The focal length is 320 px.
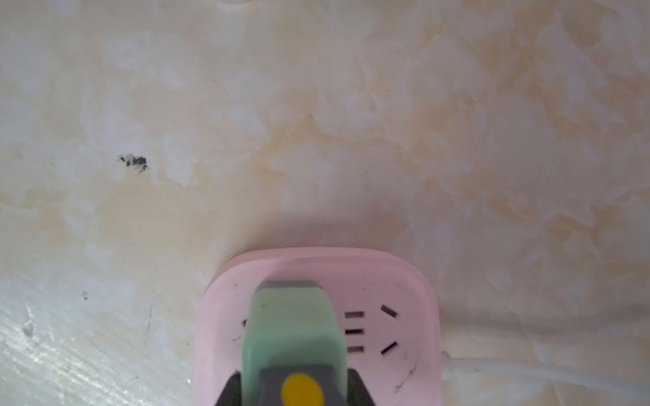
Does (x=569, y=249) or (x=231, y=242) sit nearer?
(x=231, y=242)

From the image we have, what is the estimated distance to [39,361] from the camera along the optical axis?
126mm

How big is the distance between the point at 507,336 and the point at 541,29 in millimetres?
144

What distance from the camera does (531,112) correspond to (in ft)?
0.57

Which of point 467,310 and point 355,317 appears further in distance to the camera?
point 467,310

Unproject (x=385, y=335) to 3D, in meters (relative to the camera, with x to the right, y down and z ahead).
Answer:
(0.023, 0.048, 0.126)

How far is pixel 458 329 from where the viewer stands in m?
0.16

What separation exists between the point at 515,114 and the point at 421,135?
5.1 cm

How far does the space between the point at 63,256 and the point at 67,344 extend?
0.04 m

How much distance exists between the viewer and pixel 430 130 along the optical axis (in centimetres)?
16.2

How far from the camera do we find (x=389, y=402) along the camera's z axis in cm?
12.6

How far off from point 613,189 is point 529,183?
4.7 centimetres

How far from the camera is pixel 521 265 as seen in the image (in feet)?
0.56

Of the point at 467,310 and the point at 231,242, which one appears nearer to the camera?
the point at 231,242

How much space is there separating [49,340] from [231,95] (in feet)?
0.42

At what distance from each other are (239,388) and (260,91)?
113mm

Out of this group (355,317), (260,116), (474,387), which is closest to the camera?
(355,317)

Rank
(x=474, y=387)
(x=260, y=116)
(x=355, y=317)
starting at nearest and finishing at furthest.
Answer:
(x=355, y=317) → (x=260, y=116) → (x=474, y=387)

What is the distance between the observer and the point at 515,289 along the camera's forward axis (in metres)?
0.17

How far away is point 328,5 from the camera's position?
15.3 cm

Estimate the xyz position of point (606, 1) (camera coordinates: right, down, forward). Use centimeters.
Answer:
(14.3, -9.6, 18.2)

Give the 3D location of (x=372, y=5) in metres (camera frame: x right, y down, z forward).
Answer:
(0.022, -0.087, 0.157)

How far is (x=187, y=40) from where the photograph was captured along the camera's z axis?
0.457 ft
